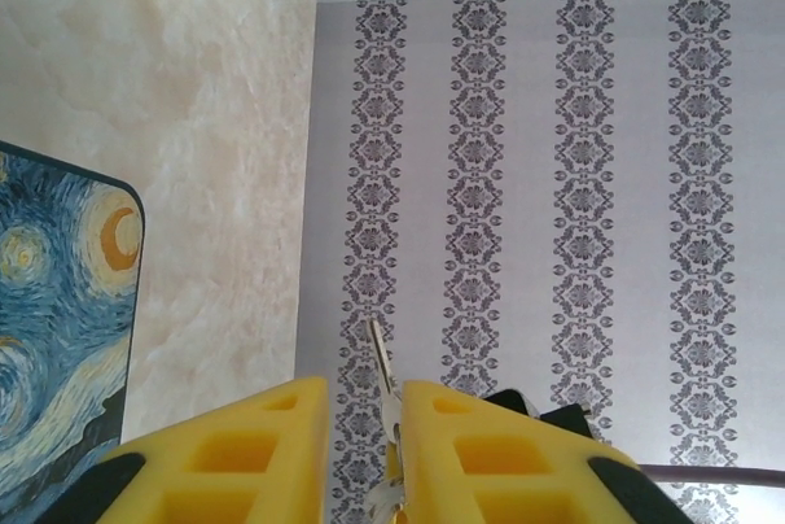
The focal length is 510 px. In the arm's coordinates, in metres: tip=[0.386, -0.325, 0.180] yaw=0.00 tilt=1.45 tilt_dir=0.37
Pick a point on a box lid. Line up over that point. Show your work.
Box lid: at (22, 330)
Going straight down, the gripper lands: left of the image
Gap right in the image ≈ 0.017 m
Gap up in the image ≈ 0.004 m
Image right, in the arm's axes = (cos(yaw), sin(yaw)) = (cos(0.00), sin(0.00)) = (1.000, 0.000)
Image up, in the arm's axes = (-sin(yaw), cos(yaw)) = (0.000, 1.000)
Move = gap right × image right + gap up × image up = 0.017 × (1.000, 0.000) + 0.004 × (0.000, 1.000) = (0.017, 0.004) m
Target = tip + move = (0.386, -0.325) + (0.017, 0.004) = (0.403, -0.321) m
Length of the move = √(0.017² + 0.004²) = 0.017 m
Lined up already (within 0.02 m)? 0.017 < 0.02, so yes
